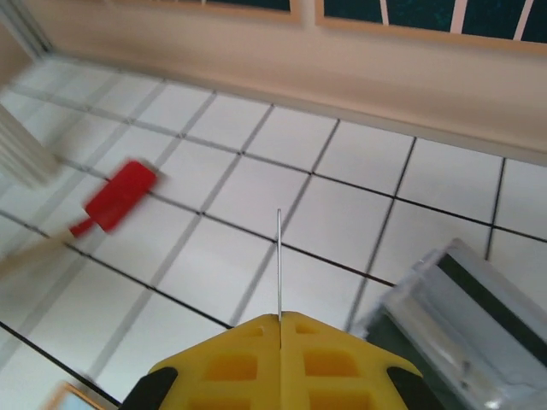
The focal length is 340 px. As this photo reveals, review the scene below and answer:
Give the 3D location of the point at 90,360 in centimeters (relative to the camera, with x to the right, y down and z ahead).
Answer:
(-17.6, 14.6, 32.1)

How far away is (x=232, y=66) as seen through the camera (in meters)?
0.514

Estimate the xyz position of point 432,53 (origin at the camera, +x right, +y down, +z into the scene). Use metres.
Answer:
(0.176, -0.171, 0.368)

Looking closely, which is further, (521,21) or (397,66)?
(397,66)

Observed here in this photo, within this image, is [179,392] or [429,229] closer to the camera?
[179,392]

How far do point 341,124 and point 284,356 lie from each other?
0.416 meters

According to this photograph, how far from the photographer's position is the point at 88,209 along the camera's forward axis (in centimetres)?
41.4

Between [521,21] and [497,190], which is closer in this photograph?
[521,21]

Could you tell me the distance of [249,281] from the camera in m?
0.344

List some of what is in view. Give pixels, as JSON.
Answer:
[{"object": "thin card", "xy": [279, 257]}]

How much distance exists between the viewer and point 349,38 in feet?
1.303

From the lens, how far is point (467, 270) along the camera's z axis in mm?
210

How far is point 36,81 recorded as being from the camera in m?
0.612

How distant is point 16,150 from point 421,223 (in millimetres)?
485

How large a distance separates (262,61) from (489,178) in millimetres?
329

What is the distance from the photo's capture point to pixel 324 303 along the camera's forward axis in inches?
12.66

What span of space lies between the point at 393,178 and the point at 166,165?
289 mm

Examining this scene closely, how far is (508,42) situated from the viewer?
1.078 ft
